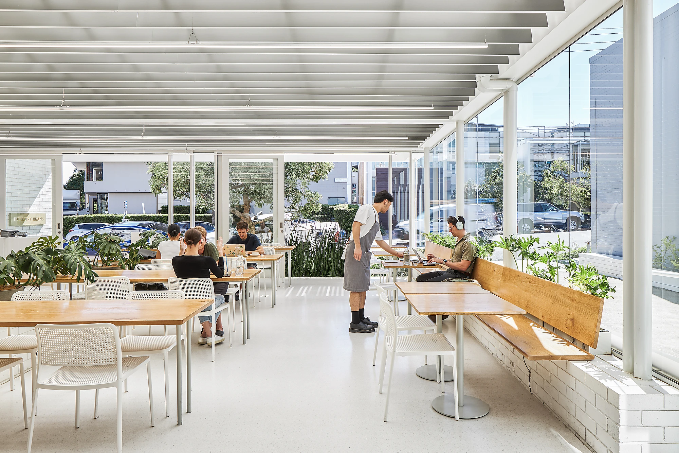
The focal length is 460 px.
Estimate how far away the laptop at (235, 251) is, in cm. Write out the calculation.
Edges: (223, 250), (245, 249)
Physical size ≈ 34.5 cm
Size in pixels = sqrt((245 - 223)^2 + (250 - 249)^2) = 22 px
Distance = focal length * physical size / size in pixels = 460 * 34.5 / 22 = 721.4 cm
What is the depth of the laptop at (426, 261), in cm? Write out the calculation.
Edges: (413, 249), (436, 264)
Physical size ≈ 35.0 cm
Size in pixels = sqrt((436 - 413)^2 + (264 - 249)^2) = 27 px
Distance = focal length * physical size / size in pixels = 460 * 35.0 / 27 = 596.3 cm
